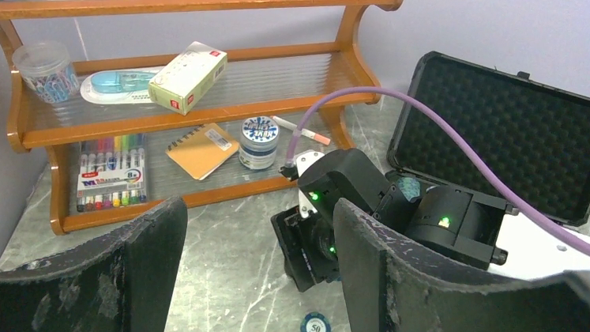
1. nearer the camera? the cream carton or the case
The cream carton
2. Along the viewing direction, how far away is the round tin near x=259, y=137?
535mm
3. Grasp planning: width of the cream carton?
62mm
